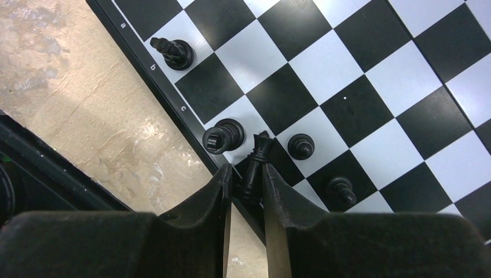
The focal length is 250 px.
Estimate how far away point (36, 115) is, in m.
0.18
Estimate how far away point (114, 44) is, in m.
0.17
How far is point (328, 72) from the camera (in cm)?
14.6
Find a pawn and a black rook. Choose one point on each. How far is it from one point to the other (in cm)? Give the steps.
Pawn: at (301, 146), depth ≈ 14.4 cm
Black rook: at (223, 136), depth ≈ 13.6 cm
Difference in the image plane ≈ 4.4 cm
Depth difference = 14.4 - 13.6 = 0.8 cm
Total distance = √(difference in the image plane² + depth difference²) = √(4.4² + 0.8²) = 4.5 cm
